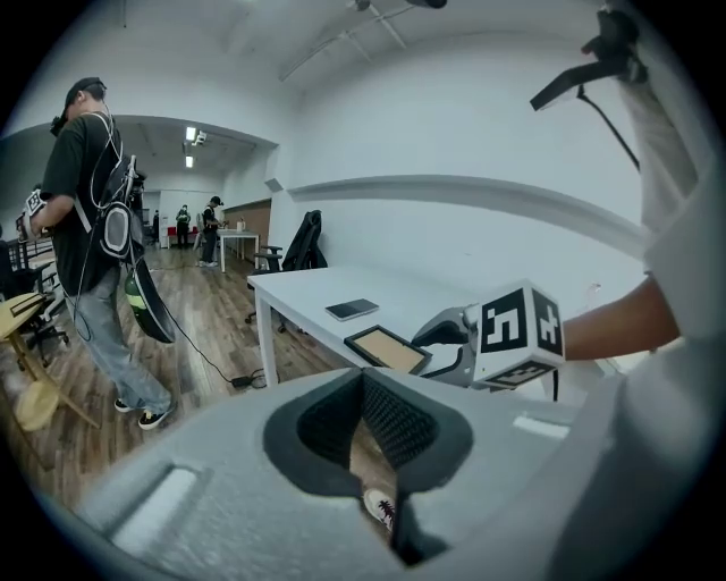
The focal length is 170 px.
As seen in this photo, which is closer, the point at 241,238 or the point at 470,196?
the point at 470,196

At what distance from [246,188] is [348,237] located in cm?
367.5

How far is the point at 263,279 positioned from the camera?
2.158 feet

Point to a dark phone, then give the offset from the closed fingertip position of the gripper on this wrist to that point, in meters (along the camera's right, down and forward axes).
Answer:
(351, 308), offset (-0.044, 0.000, 0.398)

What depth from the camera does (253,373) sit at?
1.074m

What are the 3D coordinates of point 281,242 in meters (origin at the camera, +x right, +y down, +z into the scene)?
(-1.242, -0.734, 2.439)

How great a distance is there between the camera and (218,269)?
10.216 feet

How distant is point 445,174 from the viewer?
94.5 centimetres

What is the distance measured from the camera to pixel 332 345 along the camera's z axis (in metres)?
0.388

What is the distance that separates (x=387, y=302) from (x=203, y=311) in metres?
2.229

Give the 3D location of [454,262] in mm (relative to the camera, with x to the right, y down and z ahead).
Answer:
(664, -201, 1162)

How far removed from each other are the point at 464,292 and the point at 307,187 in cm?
205.5

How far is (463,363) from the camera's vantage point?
0.186m

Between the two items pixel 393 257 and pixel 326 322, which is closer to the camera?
pixel 326 322

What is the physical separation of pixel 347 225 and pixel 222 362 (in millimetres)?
1696

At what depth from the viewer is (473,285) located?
1.098 metres

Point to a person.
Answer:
(96,251)

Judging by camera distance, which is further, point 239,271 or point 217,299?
point 239,271

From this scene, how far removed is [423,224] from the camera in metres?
1.255
